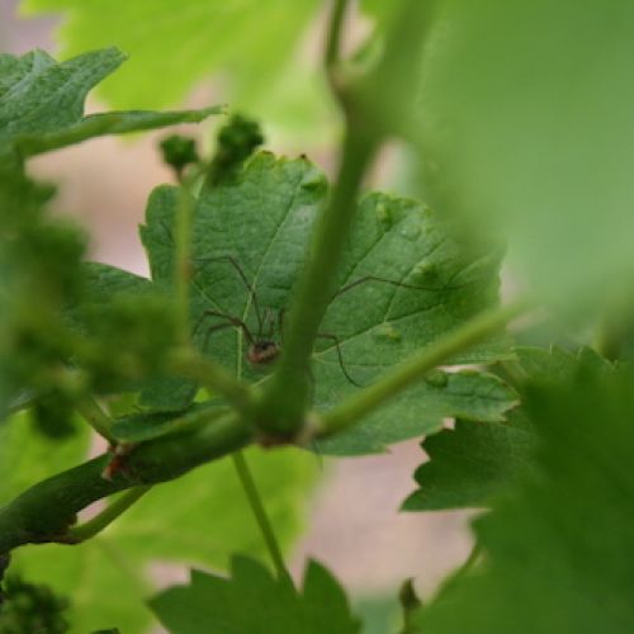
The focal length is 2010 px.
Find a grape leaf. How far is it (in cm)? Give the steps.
Pixel: (355, 316)
Edge pixels: (150, 206), (511, 392)
Size in pixels = √((511 − 150)² + (392 − 206)²) = 406 px
Actual size ≈ 7.9 cm
Depth = focal length × actual size ÷ size in pixels = 2010 × 7.9 ÷ 406 = 39.1 cm
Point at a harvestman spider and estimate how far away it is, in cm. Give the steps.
Pixel: (265, 339)
Edge pixels: (194, 326), (463, 285)
Size in pixels = √((463 − 194)² + (326 − 285)²) = 272 px
Actual size ≈ 5.2 cm
Depth = focal length × actual size ÷ size in pixels = 2010 × 5.2 ÷ 272 = 38.4 cm
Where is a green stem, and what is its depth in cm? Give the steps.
Pixel: (316, 292)
Edge pixels: (273, 434), (362, 135)
Size in pixels = √((362 − 273)² + (434 − 135)²) = 312 px
Actual size ≈ 4.7 cm
Depth = focal length × actual size ÷ size in pixels = 2010 × 4.7 ÷ 312 = 30.3 cm
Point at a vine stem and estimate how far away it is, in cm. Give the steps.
Pixel: (417, 367)
Edge pixels: (316, 433), (526, 301)
Size in pixels = √((526 − 316)² + (433 − 301)²) = 248 px
Actual size ≈ 3.8 cm
Depth = focal length × actual size ÷ size in pixels = 2010 × 3.8 ÷ 248 = 30.8 cm
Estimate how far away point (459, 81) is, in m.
0.255
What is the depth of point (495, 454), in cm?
37.1
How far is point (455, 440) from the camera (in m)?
0.373
